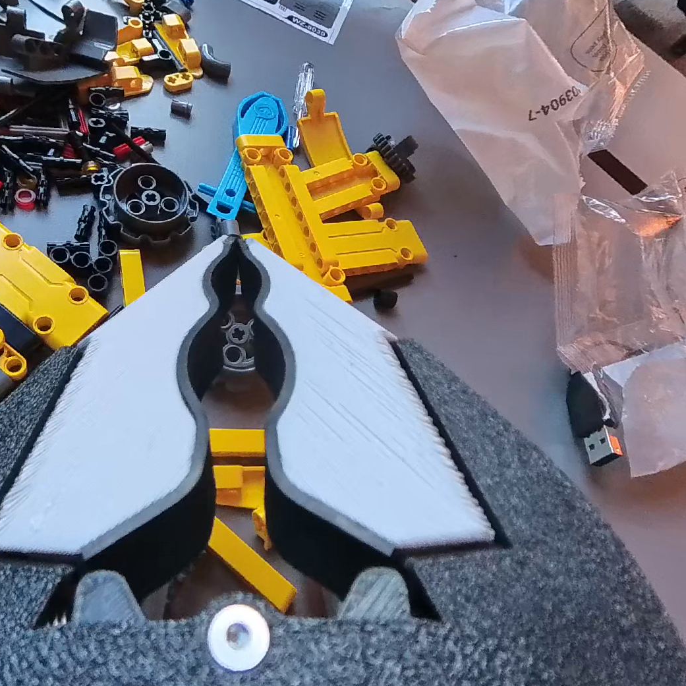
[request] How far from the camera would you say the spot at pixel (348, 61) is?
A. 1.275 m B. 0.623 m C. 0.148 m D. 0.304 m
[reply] D. 0.304 m
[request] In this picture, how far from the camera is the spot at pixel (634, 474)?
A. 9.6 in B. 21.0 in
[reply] A. 9.6 in
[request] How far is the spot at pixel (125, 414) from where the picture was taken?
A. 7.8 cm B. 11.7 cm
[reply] A. 7.8 cm
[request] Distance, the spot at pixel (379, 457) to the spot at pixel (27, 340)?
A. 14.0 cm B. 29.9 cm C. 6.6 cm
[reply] A. 14.0 cm
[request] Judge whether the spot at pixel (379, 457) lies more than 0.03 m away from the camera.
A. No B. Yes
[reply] B. Yes
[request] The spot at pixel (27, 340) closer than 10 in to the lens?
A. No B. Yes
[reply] B. Yes
